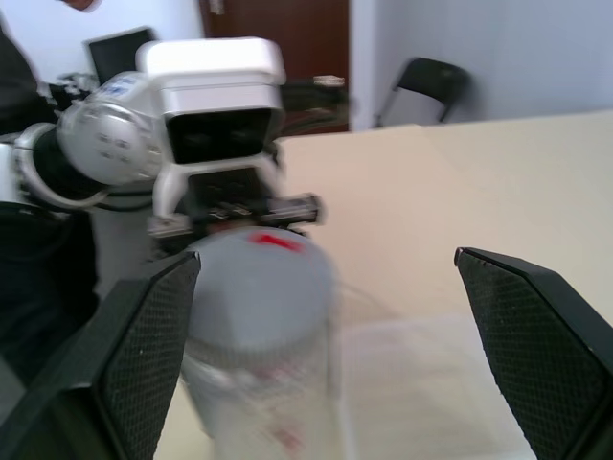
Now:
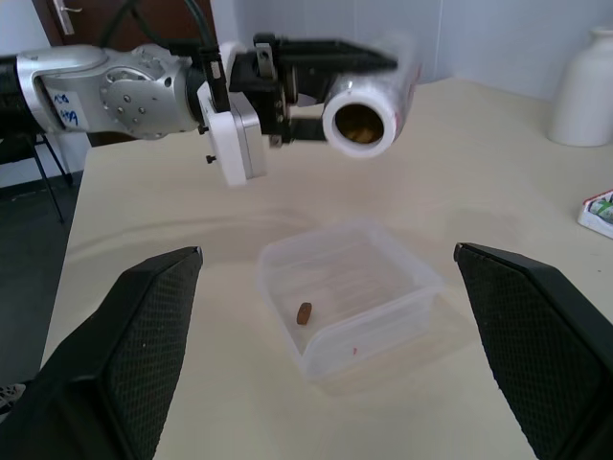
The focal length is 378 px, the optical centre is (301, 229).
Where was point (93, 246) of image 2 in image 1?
hidden
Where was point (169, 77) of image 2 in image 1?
moved
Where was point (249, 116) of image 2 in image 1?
moved
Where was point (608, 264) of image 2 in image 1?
out of view
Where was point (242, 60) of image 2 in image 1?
moved
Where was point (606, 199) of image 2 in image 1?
out of view
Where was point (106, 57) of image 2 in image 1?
moved
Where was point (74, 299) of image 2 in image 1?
hidden
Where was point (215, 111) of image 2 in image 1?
moved
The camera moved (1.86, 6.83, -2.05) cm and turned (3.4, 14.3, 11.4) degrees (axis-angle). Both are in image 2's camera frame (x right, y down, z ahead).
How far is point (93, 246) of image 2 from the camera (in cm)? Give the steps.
In image 1: hidden, so can't triangulate
Depth by eye ~ 39.9 cm
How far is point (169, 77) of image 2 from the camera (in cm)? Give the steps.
In image 1: it moved, so can't triangulate
Depth by eye ~ 25.3 cm
